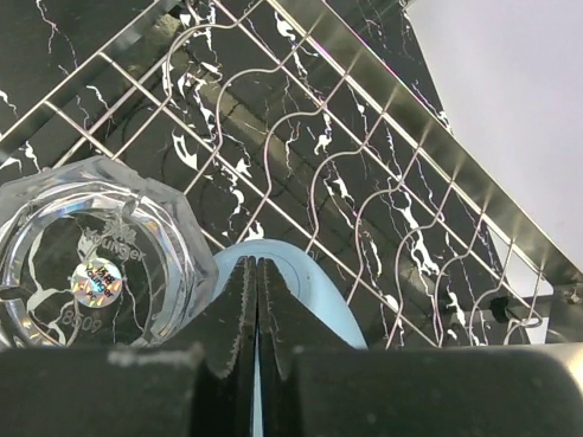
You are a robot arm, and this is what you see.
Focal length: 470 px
### Which one is farther, camera-wise: the small light-blue cup at pixel [321, 296] or the dish rack at pixel [376, 74]? Answer in JSON.
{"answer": "dish rack"}

### how far is it the small light-blue cup at pixel [321, 296] to the spot at pixel [363, 139]
[millimetres] Answer in JSON.
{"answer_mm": 245}

### Depth difference? the spot at pixel [559, 211] vs. the spot at pixel [78, 218]. [millimetres] Answer in JSON.
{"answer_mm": 334}

### What's the depth of the spot at pixel [198, 287] in this frame in millimetres? Answer in JSON.
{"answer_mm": 133}

